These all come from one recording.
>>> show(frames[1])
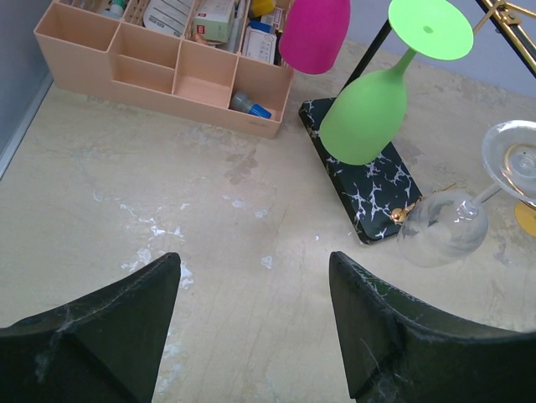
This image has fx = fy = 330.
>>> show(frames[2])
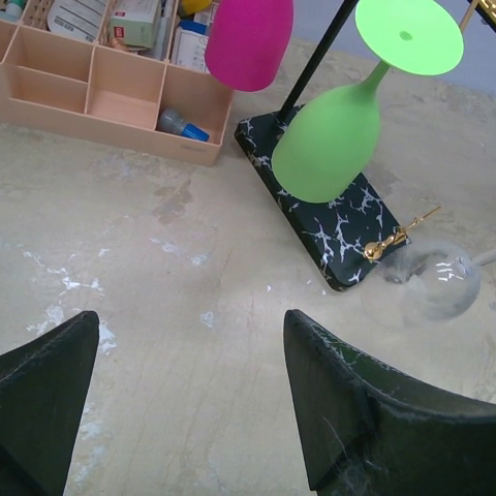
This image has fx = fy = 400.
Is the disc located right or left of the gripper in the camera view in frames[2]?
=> right
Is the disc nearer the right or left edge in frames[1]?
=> right
